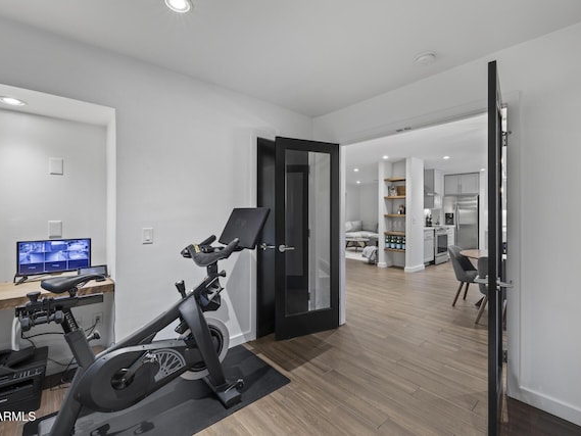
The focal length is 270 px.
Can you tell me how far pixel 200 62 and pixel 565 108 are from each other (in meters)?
2.64

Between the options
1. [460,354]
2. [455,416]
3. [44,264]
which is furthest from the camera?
[460,354]

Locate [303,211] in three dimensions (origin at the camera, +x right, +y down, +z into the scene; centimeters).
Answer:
(16, -7, 320)

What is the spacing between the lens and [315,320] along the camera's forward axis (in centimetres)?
311

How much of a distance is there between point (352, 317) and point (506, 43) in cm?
313

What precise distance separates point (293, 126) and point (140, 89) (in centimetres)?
167

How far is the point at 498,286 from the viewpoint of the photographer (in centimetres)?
159

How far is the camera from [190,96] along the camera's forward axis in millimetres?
2487

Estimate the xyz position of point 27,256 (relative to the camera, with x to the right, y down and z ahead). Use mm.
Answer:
(-2034, 300, 2099)

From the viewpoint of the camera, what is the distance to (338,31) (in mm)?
1826

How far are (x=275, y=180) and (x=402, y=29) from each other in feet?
5.27

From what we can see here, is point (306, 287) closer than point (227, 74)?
No

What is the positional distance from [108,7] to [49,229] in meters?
1.78

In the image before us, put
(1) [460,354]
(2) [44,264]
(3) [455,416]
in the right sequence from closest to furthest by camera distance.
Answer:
(3) [455,416]
(2) [44,264]
(1) [460,354]

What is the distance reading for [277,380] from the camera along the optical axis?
2210 millimetres

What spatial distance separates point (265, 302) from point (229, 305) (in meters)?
0.47

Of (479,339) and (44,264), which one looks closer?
(44,264)

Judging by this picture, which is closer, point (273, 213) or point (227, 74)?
point (227, 74)

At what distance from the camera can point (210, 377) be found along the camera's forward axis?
2020 millimetres

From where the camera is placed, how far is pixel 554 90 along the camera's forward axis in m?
1.83

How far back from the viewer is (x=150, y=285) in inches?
89.9

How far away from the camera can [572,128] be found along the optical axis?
1.77m

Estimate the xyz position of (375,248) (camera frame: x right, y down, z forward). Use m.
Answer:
(2.26, 0.82, 7.29)
